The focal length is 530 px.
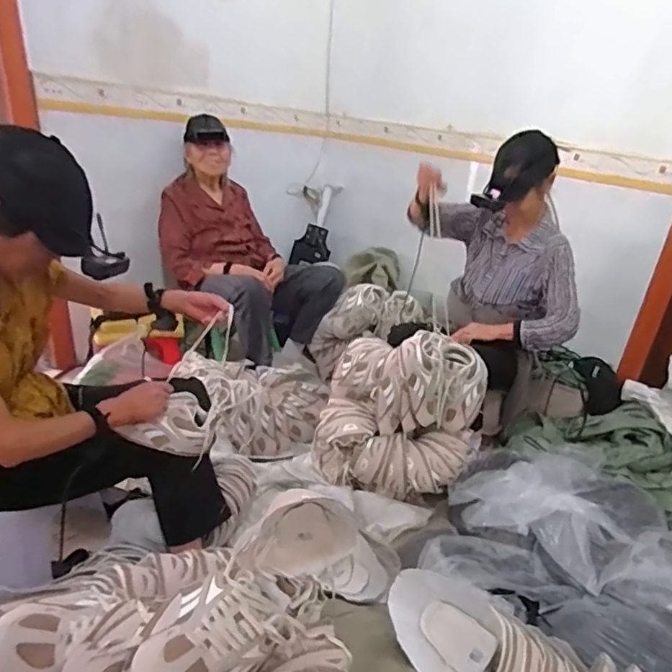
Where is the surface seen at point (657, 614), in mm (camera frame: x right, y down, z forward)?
(645, 556, 959)

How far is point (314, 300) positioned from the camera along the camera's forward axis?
6.937 ft

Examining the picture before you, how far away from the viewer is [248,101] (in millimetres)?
2294

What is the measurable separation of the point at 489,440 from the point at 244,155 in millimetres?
1551

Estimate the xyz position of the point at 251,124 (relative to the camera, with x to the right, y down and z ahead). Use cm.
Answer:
(-32.9, -82.6, 235.0)

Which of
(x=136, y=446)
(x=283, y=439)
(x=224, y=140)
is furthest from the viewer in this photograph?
(x=224, y=140)

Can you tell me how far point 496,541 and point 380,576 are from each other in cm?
34.8

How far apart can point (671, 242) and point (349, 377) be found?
1142mm

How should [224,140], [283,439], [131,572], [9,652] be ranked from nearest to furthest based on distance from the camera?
[9,652] < [131,572] < [283,439] < [224,140]

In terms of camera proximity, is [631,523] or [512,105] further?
[512,105]

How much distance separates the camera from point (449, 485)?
4.441 feet

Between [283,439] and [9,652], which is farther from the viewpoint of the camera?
[283,439]

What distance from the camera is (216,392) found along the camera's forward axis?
1570 mm

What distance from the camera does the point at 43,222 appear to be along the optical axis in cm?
94.7

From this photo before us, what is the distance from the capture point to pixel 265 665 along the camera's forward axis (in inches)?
26.87

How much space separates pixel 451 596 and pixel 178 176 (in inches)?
72.96

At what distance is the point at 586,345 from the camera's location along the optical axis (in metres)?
1.95

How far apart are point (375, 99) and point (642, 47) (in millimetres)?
1030

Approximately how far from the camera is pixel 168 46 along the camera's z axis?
202.3 cm

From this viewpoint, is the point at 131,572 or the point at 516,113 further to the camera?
the point at 516,113

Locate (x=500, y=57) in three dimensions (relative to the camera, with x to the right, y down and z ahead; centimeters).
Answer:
(63.1, -102.0, 217.5)

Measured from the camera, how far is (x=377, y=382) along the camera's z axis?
1.38 m

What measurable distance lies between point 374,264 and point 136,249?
3.053 ft
